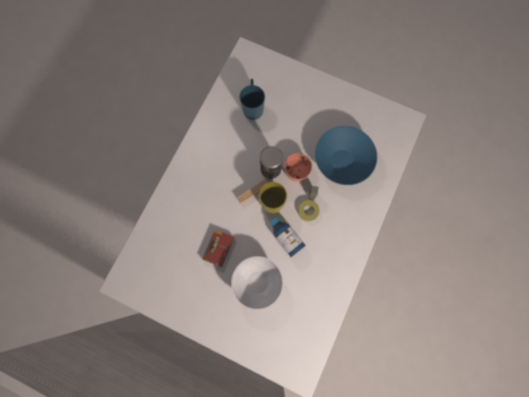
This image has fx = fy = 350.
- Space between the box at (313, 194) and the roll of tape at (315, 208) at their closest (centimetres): 0.9
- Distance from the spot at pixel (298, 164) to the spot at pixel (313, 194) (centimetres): 12.9
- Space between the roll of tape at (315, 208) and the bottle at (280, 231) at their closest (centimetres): 4.4
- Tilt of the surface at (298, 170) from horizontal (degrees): 0
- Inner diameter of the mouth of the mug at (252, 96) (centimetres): 7.6
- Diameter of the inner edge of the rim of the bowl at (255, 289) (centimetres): 13.9
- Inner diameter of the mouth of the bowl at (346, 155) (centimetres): 18.4
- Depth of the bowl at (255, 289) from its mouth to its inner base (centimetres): 6.7
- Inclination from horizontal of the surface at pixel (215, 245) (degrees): 0
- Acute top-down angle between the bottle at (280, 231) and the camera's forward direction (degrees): 38
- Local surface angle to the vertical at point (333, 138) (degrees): 47
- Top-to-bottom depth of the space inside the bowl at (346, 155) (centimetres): 5.3
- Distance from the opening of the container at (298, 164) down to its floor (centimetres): 4.3
